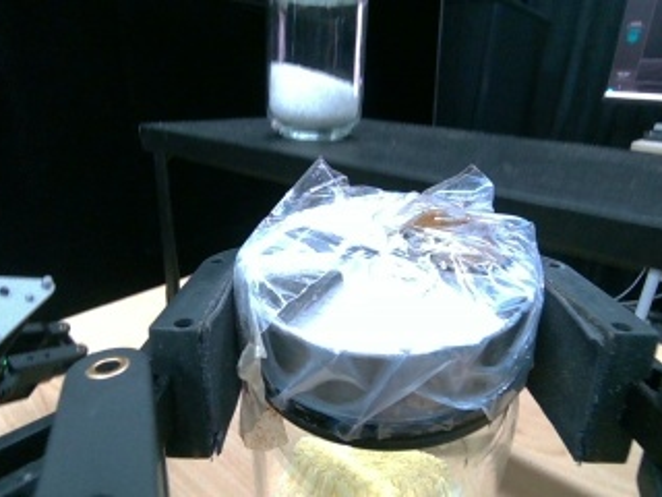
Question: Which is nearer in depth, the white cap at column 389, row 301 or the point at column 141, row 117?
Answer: The white cap at column 389, row 301

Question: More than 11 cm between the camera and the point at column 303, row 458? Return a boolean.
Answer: False

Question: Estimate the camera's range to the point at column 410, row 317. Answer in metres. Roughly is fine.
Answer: 0.07 m

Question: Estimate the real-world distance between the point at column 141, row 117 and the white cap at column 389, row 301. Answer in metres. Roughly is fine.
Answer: 1.22 m

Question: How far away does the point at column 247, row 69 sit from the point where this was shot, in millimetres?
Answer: 1341 mm

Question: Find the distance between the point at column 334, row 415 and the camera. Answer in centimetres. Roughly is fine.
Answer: 7 cm

